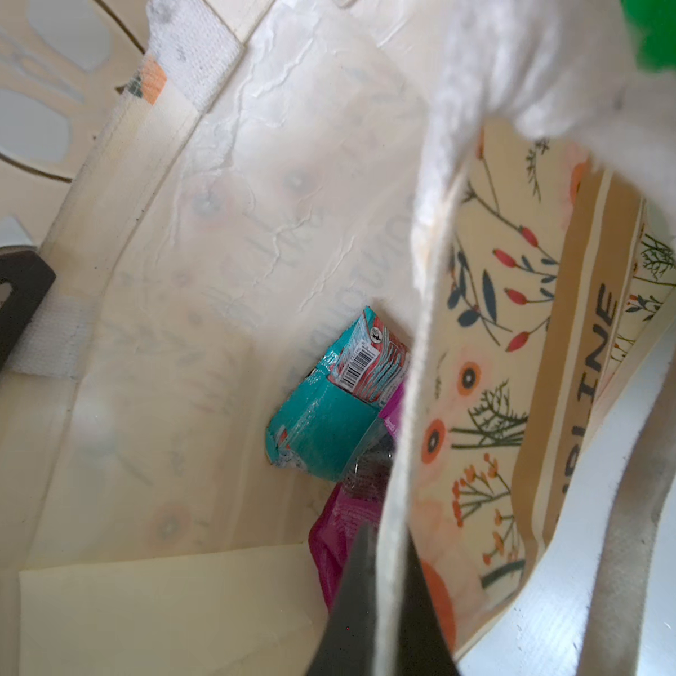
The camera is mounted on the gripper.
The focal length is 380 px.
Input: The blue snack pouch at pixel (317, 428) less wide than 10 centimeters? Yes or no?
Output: Yes.
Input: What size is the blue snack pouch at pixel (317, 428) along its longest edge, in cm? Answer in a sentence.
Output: In the real world, the longest dimension of the blue snack pouch at pixel (317, 428) is about 11.9 centimeters.
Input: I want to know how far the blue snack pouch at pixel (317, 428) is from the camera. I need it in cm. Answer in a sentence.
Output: In this image, the depth of the blue snack pouch at pixel (317, 428) is roughly 28.1 centimeters.
